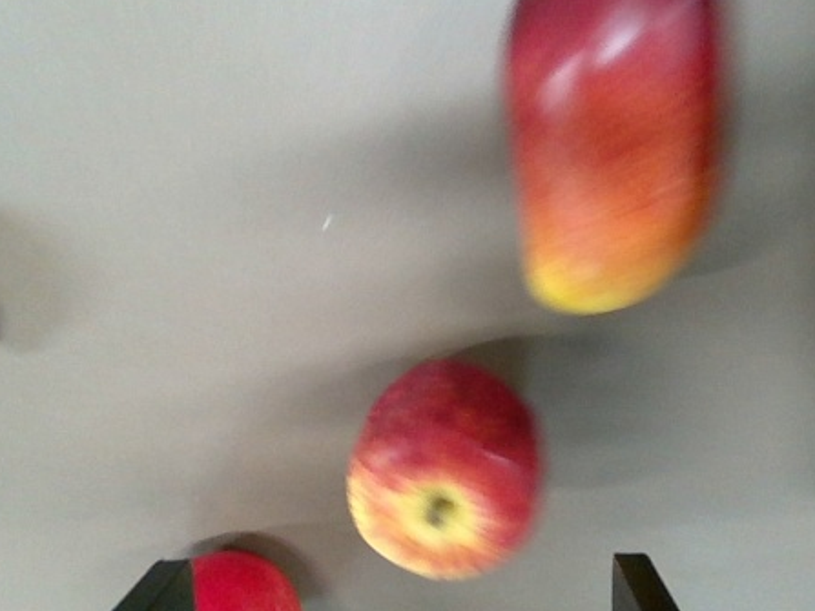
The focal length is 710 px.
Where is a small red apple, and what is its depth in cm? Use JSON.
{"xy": [443, 466], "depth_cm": 22.2}
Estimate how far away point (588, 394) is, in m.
0.28
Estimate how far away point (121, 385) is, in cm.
29.5
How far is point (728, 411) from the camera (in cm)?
27.3
